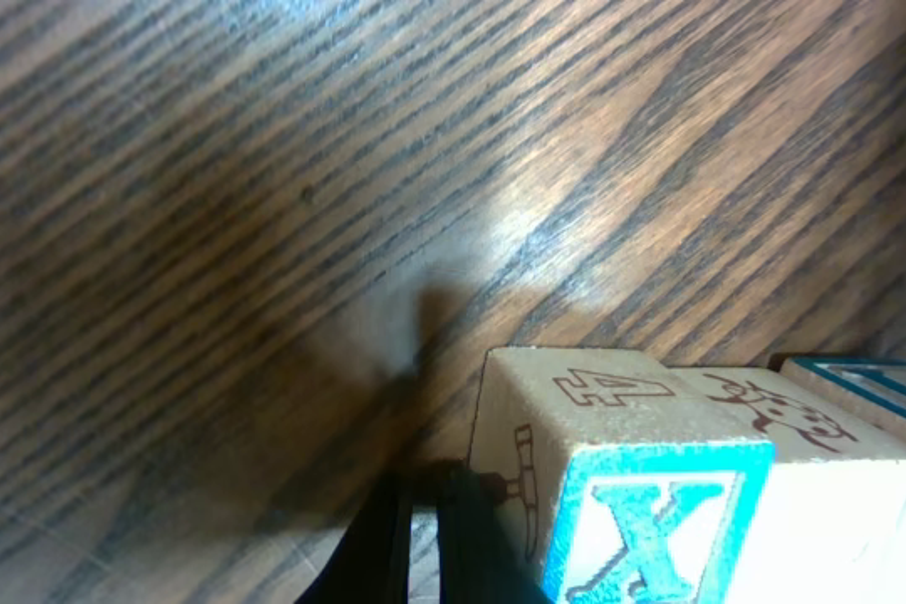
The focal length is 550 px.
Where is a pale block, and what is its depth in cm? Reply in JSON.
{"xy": [626, 467], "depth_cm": 6.7}
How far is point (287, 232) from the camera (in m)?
0.078
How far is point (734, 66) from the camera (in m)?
0.085
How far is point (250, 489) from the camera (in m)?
0.090
